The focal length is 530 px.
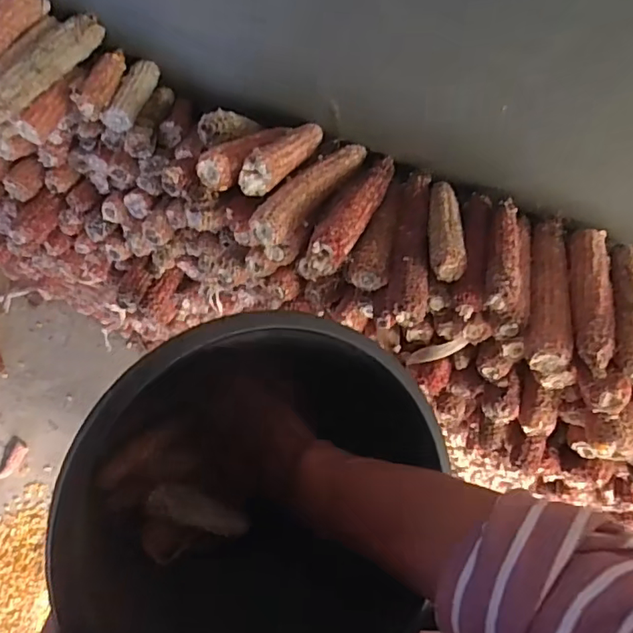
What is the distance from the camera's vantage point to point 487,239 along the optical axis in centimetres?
44.1

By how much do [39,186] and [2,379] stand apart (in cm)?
75.9

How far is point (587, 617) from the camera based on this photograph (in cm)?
20.9

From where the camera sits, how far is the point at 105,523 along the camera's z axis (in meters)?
0.458

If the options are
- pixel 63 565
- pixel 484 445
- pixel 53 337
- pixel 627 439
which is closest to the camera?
pixel 63 565

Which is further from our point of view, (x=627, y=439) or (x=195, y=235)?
(x=195, y=235)

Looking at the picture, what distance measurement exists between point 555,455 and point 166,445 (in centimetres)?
37.2

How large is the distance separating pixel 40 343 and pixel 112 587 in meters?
0.913

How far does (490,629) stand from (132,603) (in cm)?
33.1

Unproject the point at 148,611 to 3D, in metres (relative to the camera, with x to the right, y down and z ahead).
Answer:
(-0.141, 0.249, 0.451)

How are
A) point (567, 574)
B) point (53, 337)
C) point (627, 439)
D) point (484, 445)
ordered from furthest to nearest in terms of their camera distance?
point (53, 337) → point (484, 445) → point (627, 439) → point (567, 574)

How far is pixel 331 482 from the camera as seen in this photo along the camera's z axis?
0.341 m

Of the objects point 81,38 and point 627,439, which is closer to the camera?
point 627,439

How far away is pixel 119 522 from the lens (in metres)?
0.462

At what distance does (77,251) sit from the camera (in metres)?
0.678

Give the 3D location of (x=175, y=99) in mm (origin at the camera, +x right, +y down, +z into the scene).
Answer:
(-155, -239, 587)

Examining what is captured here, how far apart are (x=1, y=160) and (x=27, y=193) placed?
0.138ft

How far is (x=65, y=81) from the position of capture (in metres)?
0.522

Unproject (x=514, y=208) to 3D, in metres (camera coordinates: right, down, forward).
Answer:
(0.174, -0.095, 0.468)

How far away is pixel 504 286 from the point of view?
378mm

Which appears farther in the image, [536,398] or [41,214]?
[41,214]

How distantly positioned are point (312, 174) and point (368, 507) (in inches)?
10.66

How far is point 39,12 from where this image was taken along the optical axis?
52.6 cm
